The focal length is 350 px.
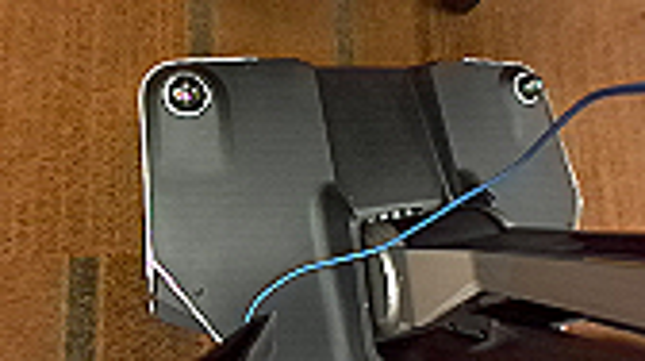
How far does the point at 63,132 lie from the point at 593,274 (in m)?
0.775

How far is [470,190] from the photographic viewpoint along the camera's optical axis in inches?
20.13

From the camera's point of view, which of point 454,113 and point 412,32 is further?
point 412,32

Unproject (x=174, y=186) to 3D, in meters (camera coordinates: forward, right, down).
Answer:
(0.401, -0.170, 0.007)

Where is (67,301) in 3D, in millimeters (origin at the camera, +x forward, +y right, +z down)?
(612, -449, 213)

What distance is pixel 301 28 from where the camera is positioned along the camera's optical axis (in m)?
0.781

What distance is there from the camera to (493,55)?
946 millimetres

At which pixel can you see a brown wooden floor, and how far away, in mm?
[78,144], 638 mm

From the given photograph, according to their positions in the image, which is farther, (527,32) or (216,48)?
(527,32)

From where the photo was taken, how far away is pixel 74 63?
0.649 metres

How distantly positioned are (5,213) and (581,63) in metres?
1.423

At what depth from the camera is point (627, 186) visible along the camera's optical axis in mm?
1042

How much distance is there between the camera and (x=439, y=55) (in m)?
0.895

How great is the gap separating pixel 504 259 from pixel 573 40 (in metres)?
1.102

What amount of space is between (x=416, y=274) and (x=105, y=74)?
66.8 cm

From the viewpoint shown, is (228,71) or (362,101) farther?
(362,101)

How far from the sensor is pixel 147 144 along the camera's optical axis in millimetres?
404

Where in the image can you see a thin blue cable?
(405, 232)

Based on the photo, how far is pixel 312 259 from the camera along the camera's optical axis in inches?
16.20
